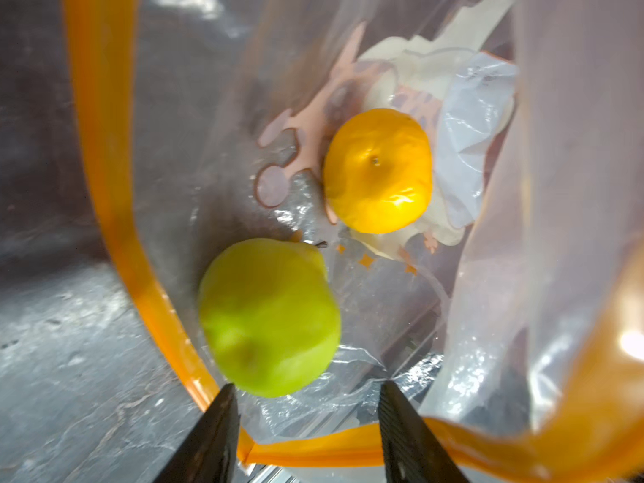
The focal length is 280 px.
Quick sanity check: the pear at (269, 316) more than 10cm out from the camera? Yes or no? yes
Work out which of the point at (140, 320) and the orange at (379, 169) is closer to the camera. The point at (140, 320), it seems.
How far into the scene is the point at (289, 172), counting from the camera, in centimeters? 18.2cm.
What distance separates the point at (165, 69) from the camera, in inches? About 4.6in.
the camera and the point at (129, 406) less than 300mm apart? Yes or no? yes
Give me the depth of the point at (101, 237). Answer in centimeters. Somewhere near 11.5cm.
